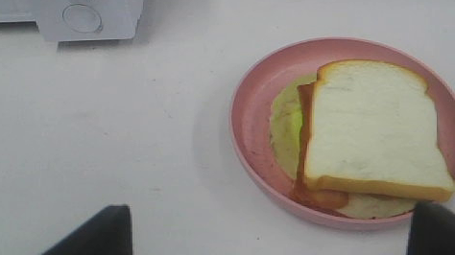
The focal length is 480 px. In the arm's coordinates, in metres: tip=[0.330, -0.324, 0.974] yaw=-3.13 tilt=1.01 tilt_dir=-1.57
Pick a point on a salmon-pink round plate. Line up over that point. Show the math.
Salmon-pink round plate: at (252, 107)
Where the gripper would land: below the image
Gap right in the image: about -0.005 m
Gap up in the image: about 0.230 m
Image right, in the arm's axes = (cos(yaw), sin(yaw)) = (cos(-3.13), sin(-3.13)) = (-1.000, -0.012)
Image up, in the arm's axes = (-sin(yaw), cos(yaw)) = (0.012, -1.000)
Move = gap right * image right + gap up * image up = -0.005 * (-1.000, -0.012) + 0.230 * (0.012, -1.000) = (0.008, -0.230) m
Target = tip + move = (0.330, -0.324) + (0.008, -0.230) = (0.338, -0.554) m
Length of the move = sqrt(0.008^2 + (-0.230)^2) = 0.230 m
Lined up to begin with (within 0.02 m)? 0.230 >= 0.02, so no
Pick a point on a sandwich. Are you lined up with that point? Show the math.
Sandwich: at (371, 133)
Where the gripper would land: below the image
Gap right in the image: about 0.090 m
Gap up in the image: about 0.167 m
Image right, in the arm's axes = (cos(yaw), sin(yaw)) = (cos(-3.13), sin(-3.13)) = (-1.000, -0.012)
Image up, in the arm's axes = (-sin(yaw), cos(yaw)) = (0.012, -1.000)
Move = gap right * image right + gap up * image up = 0.090 * (-1.000, -0.012) + 0.167 * (0.012, -1.000) = (-0.088, -0.168) m
Target = tip + move = (0.330, -0.324) + (-0.088, -0.168) = (0.242, -0.492) m
Length of the move = sqrt((-0.088)^2 + (-0.168)^2) = 0.190 m
Lined up (within 0.02 m)? 0.190 >= 0.02, so no
